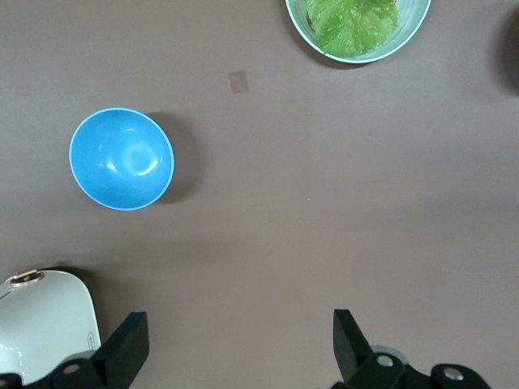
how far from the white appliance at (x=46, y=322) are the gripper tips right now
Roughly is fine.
Distance is 0.35 m.

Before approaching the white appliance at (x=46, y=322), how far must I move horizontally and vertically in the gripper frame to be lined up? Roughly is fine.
You'd move 0.26 m left and 0.11 m down.

